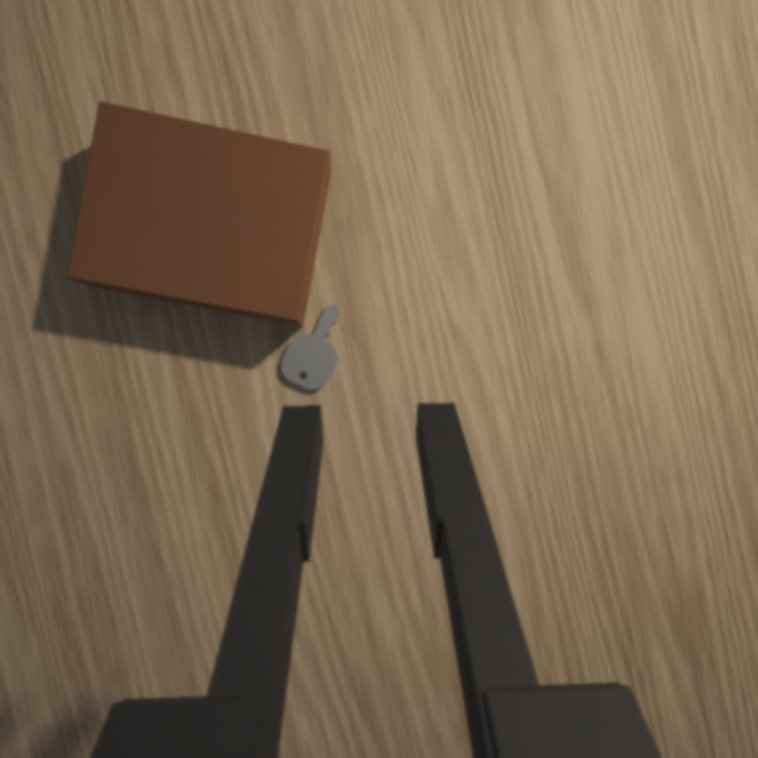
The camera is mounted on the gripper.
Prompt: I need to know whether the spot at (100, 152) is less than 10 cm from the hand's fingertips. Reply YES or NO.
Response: NO

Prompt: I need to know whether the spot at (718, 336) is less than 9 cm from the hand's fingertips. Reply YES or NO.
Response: NO

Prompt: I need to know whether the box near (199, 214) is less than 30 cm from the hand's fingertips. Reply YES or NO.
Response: YES

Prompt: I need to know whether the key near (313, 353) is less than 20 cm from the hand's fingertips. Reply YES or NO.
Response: YES

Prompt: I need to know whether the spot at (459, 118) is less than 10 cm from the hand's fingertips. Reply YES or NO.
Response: NO

